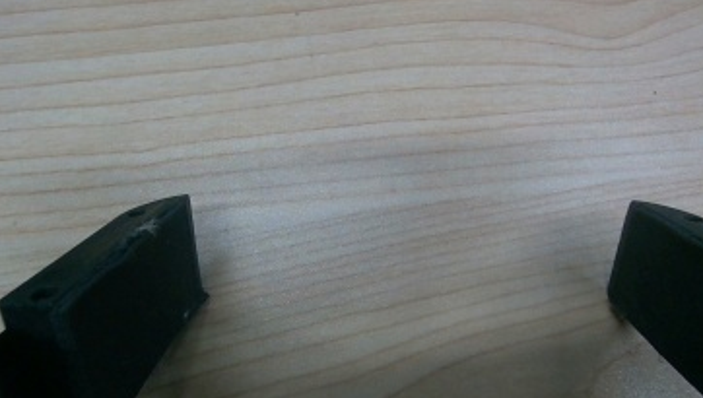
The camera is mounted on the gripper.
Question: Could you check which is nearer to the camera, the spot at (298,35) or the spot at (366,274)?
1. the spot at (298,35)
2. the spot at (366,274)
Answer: 2.

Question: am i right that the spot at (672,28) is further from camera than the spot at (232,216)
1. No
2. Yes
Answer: 2.

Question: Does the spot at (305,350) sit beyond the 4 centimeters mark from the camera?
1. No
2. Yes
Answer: 2.

